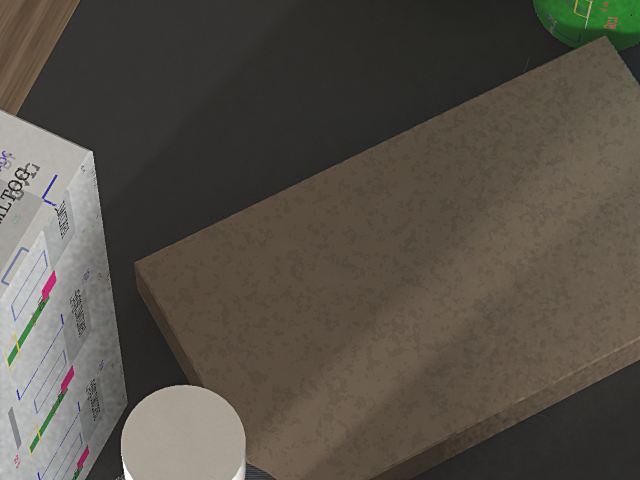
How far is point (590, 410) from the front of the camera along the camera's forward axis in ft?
3.011

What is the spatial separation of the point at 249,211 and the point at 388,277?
0.190 ft

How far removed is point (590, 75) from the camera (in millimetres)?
946

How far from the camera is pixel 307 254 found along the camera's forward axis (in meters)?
0.912

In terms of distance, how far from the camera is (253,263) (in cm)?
91.0

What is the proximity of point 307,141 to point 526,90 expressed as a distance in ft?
0.289

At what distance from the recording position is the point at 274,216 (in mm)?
918

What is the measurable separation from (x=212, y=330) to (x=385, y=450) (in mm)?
78

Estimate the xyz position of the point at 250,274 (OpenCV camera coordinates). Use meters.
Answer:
(-0.026, 0.013, 0.908)

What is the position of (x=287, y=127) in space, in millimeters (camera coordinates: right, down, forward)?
(-13, -44, 964)

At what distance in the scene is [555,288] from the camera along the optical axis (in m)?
0.909

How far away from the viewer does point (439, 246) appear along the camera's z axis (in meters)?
0.915

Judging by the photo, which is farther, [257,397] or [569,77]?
[569,77]

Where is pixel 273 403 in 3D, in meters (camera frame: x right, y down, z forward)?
(-0.017, 0.059, 0.888)

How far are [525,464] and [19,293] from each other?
26.3cm

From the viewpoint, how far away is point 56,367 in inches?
31.16

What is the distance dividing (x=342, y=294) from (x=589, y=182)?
10.4 centimetres

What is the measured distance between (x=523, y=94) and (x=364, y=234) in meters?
0.086

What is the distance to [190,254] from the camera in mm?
911
